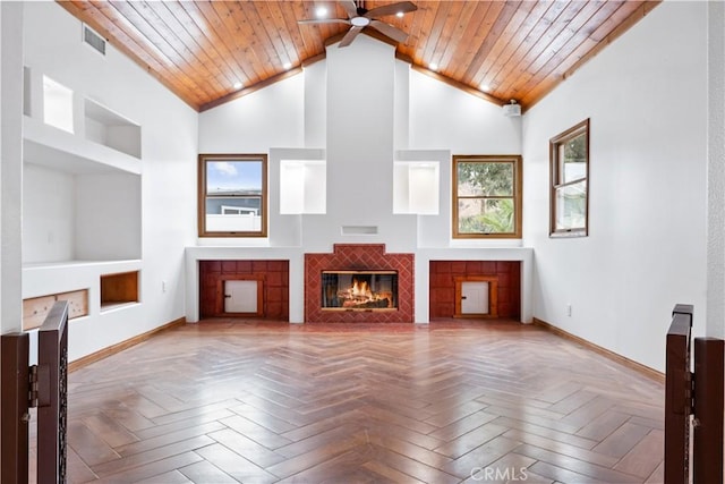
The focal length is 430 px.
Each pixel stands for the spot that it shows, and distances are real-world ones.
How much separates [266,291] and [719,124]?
5.63 m

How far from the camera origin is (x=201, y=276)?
236 inches

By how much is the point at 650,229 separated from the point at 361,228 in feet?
10.8

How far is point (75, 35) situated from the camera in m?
3.48

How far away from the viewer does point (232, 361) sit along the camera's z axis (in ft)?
12.1

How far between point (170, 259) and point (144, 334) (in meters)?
0.99

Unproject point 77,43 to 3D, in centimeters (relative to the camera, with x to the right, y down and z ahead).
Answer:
(-231, -160, 351)

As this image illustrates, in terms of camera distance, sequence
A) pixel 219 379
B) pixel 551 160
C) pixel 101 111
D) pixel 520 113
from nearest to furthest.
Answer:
pixel 219 379, pixel 101 111, pixel 551 160, pixel 520 113

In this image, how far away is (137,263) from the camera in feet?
14.4

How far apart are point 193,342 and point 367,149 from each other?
314 cm

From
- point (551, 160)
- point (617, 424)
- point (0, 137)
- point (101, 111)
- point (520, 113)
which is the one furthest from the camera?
point (520, 113)

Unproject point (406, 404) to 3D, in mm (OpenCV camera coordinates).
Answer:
(267, 993, 2660)

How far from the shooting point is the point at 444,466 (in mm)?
1914

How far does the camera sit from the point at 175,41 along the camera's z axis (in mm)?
4355

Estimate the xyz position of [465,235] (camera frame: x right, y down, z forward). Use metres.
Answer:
(1.46, -0.10, 6.18)

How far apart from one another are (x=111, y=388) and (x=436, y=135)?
192 inches

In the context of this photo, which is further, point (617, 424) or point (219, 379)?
point (219, 379)

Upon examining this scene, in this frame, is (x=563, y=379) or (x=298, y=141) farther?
(x=298, y=141)

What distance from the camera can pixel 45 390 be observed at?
0.93 m

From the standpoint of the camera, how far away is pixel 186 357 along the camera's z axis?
149 inches

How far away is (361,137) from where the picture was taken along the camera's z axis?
570 cm

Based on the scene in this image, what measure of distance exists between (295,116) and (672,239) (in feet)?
15.4

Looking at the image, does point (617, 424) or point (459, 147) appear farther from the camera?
point (459, 147)
